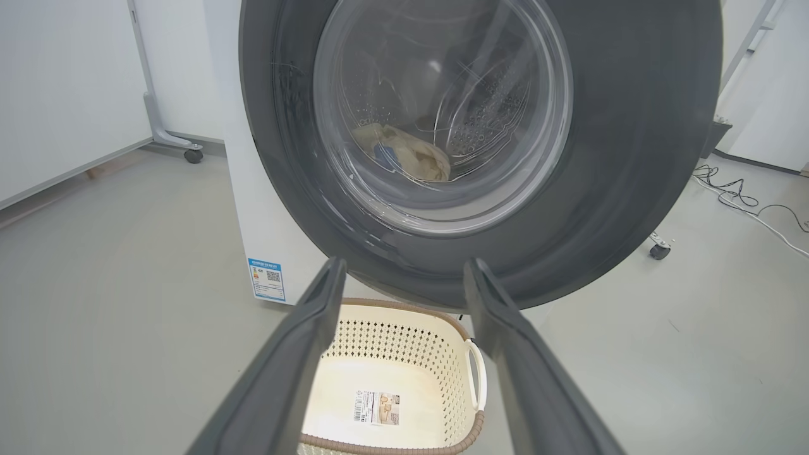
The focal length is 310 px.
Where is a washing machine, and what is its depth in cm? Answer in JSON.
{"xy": [504, 134], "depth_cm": 43.5}
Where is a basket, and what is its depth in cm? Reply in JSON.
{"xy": [394, 359], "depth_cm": 59.3}
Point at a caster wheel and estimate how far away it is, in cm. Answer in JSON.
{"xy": [192, 153], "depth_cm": 118.2}
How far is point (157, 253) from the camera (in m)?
0.770
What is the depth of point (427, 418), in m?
0.520
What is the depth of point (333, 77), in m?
0.415
